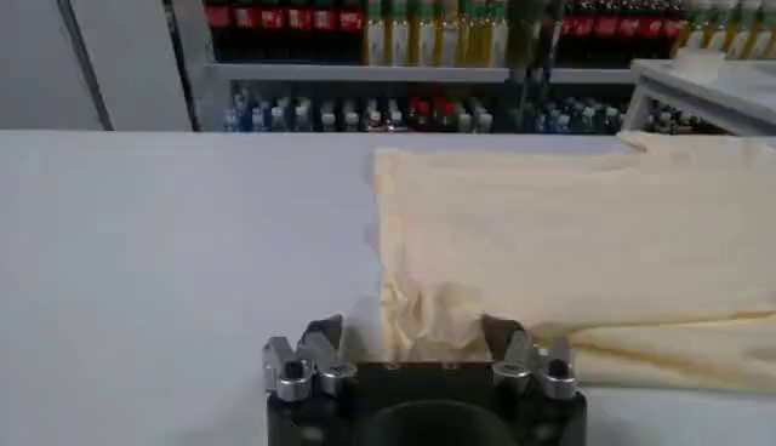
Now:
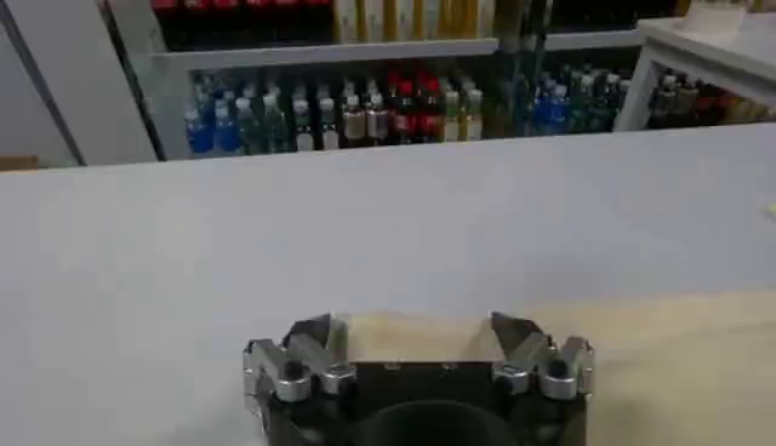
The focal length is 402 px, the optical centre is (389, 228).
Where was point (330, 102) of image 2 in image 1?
[355, 116]
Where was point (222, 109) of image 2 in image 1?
[258, 116]
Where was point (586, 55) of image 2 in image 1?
[587, 89]
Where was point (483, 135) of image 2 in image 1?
hidden
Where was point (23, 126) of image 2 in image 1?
[73, 125]
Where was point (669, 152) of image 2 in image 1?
[636, 150]
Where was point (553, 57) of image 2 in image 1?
[558, 90]
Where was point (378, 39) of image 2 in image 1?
[402, 63]
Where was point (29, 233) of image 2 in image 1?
[144, 168]
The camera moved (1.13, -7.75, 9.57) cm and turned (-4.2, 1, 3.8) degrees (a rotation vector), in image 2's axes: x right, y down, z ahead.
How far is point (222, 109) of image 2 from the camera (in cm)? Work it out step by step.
In image 1: (258, 116)
Lens distortion: small
Corrected for the turn = (258, 116) rotated by (4.2, -1, -3.8) degrees = (239, 92)
Shift in x = 239 - 222 = 17 px
Pixels from centre = 239 - 389 = -150 px
Depth = (focal length * move right - pixels from centre * move ahead) / shift = (402 * 1.13 - (-150) * 9.57) / 17 = (454.26 - (-1435.5)) / 17 = 1889.76 / 17 = 111.2 cm
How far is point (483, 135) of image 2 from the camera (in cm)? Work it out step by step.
In image 1: hidden, so can't triangulate
Depth ≈ 126.3 cm
